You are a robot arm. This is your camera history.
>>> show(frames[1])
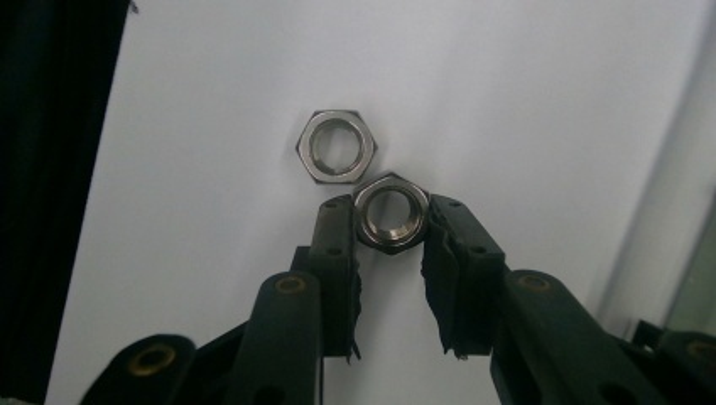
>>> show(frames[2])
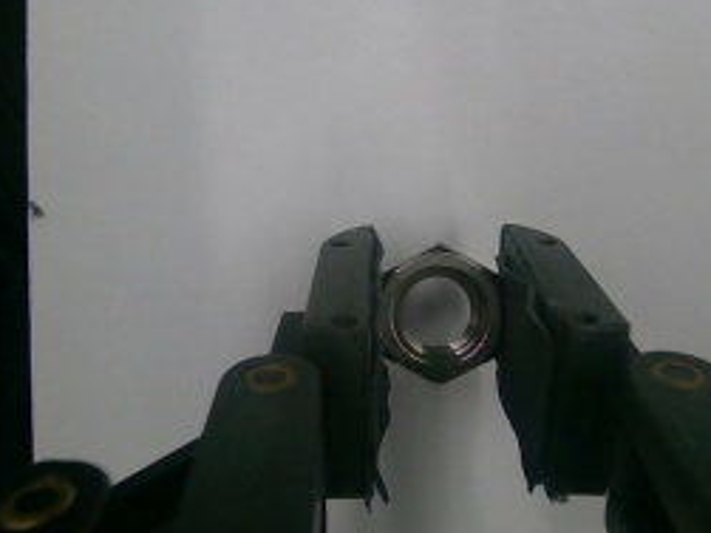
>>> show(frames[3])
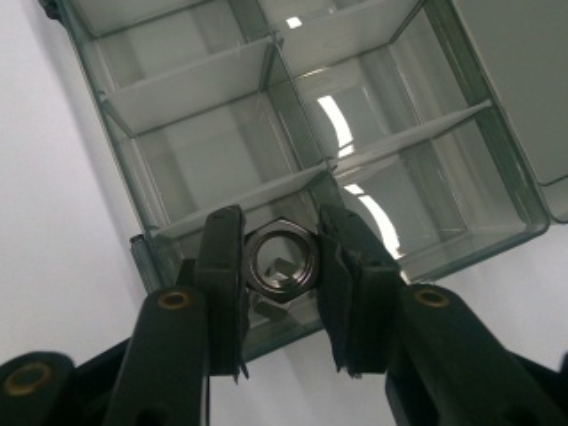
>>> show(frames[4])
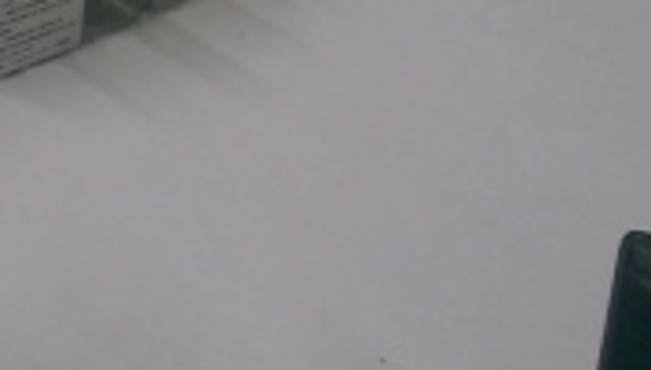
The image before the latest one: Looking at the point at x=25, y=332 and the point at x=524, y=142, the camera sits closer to the point at x=25, y=332.
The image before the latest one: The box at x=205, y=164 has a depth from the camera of 16.5 centimeters.
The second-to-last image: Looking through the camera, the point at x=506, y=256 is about 18.3 centimeters away.
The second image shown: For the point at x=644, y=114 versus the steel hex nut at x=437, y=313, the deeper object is the point at x=644, y=114.
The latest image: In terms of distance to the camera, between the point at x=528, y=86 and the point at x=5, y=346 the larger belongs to the point at x=528, y=86.
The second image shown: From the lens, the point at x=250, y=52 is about 12.4 centimeters away.
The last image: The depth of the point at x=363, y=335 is 17.2 centimeters.
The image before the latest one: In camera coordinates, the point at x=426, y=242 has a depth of 17.7 centimeters.
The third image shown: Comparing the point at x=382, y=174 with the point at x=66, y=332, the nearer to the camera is the point at x=66, y=332.
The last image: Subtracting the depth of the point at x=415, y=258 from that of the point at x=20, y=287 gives -4.3 centimeters.
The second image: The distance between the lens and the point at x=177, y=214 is 12.4 centimeters.
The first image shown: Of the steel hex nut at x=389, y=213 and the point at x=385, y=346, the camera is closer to the steel hex nut at x=389, y=213.
